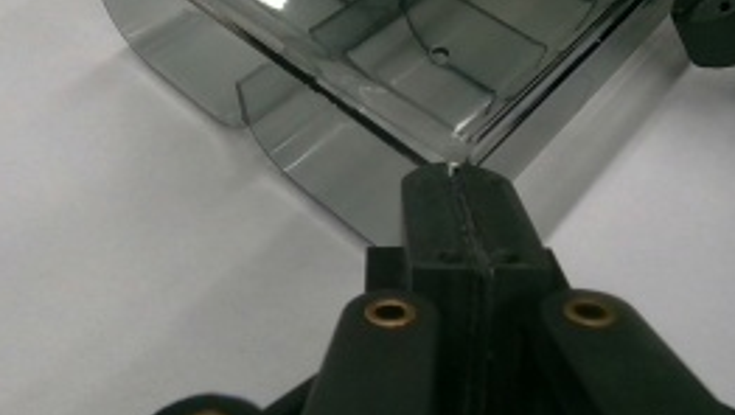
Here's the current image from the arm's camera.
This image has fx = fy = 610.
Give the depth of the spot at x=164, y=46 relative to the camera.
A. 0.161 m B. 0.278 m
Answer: A
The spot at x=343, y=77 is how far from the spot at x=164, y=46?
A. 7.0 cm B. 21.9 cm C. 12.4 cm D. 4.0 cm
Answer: A
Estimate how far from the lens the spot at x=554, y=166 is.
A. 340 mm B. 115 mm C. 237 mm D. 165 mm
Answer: D
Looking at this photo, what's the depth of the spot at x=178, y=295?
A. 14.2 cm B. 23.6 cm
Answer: A
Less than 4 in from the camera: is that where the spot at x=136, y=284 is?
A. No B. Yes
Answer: A
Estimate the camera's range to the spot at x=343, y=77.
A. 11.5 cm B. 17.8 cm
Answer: A
